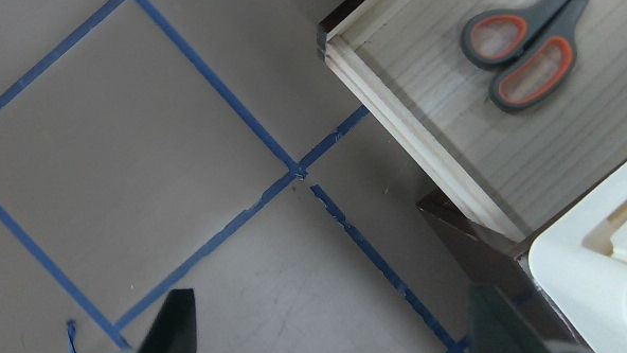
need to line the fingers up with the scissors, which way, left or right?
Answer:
right
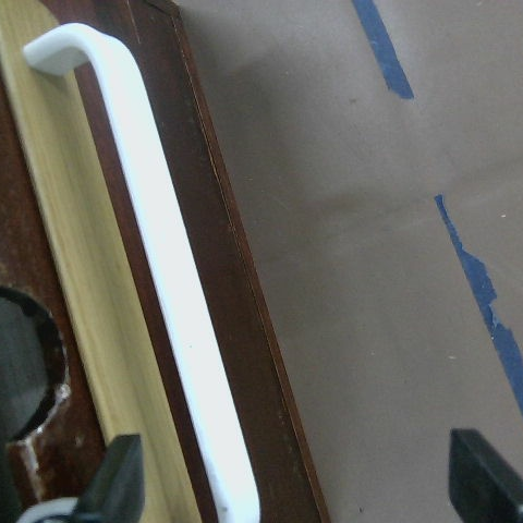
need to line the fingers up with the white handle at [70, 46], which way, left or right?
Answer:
left
